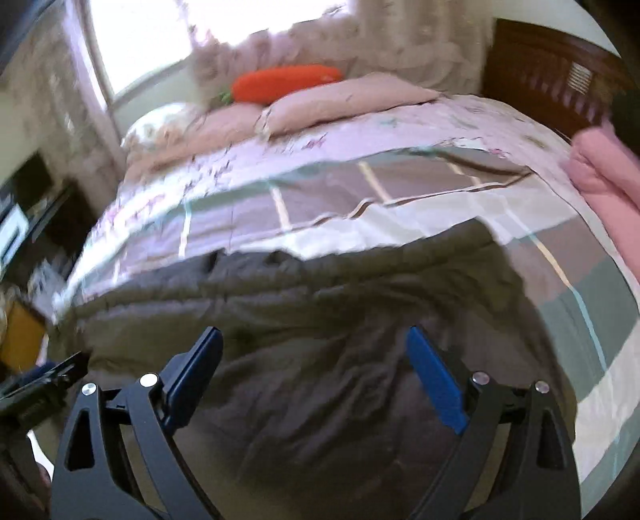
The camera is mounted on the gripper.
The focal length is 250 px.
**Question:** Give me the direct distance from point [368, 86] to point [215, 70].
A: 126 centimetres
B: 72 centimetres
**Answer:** B: 72 centimetres

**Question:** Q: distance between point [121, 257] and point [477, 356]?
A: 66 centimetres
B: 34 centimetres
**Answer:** A: 66 centimetres

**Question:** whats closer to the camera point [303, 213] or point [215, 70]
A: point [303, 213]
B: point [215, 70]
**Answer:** A: point [303, 213]

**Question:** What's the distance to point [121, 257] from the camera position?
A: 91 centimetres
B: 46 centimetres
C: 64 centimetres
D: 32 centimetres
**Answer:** B: 46 centimetres

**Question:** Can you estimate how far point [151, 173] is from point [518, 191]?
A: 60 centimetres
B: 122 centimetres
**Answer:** B: 122 centimetres

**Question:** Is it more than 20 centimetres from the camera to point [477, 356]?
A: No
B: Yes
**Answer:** A: No

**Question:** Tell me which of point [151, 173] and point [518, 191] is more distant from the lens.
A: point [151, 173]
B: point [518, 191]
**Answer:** A: point [151, 173]

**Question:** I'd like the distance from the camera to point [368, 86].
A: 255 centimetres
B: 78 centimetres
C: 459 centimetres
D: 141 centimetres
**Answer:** B: 78 centimetres

